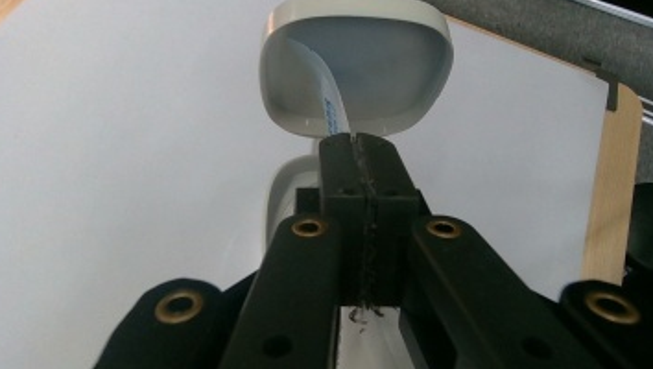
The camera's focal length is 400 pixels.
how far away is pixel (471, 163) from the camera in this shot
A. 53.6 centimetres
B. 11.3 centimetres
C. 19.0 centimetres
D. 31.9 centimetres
D
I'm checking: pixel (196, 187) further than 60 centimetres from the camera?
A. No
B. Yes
A
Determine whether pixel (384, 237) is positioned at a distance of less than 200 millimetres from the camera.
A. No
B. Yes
B
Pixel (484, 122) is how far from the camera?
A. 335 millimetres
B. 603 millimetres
A
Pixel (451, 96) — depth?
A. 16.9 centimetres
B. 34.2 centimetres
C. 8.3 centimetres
B
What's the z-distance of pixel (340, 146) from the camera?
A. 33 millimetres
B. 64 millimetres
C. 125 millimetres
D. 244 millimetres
C
